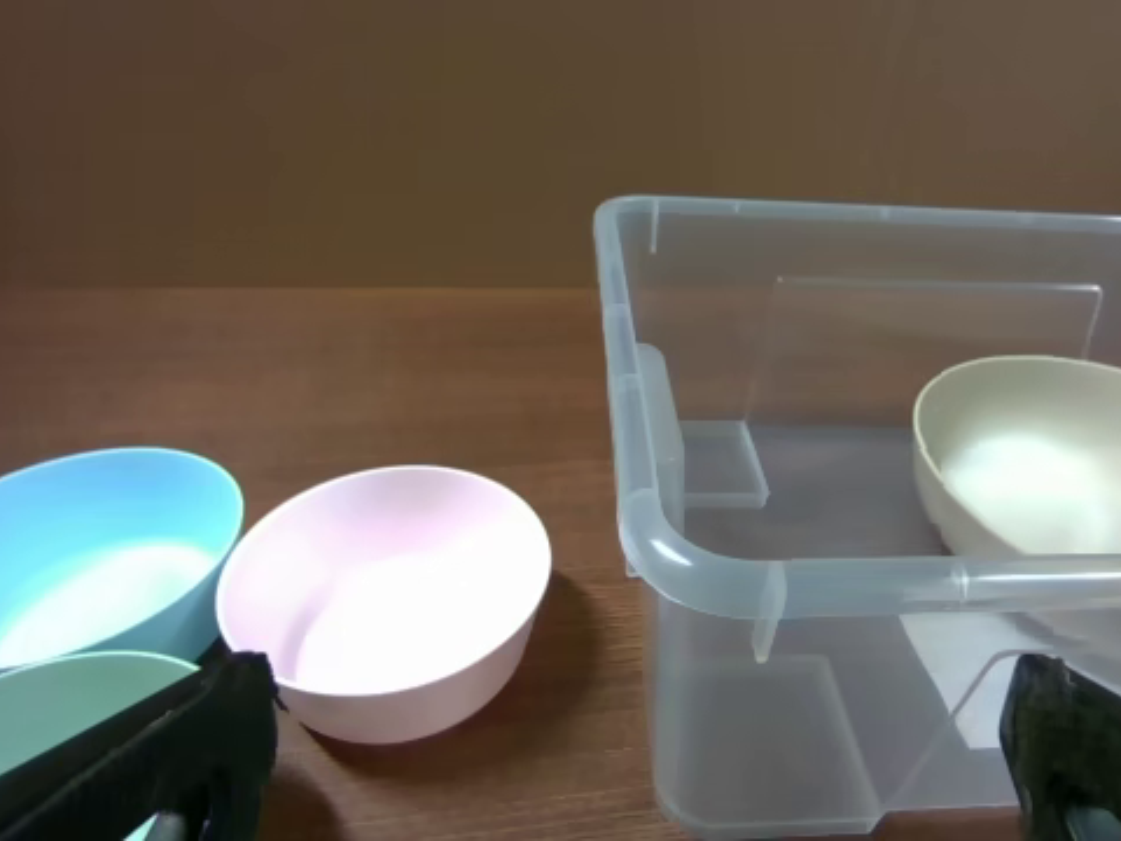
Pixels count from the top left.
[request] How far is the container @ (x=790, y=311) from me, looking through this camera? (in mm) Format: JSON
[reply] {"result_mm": 410}
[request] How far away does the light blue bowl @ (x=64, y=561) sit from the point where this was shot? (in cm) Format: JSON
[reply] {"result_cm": 32.7}
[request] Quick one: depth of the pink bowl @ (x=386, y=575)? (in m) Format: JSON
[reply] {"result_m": 0.330}
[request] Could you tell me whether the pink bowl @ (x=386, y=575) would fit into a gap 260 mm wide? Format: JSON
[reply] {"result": true}
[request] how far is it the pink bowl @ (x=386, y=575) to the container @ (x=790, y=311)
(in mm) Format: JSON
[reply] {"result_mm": 243}
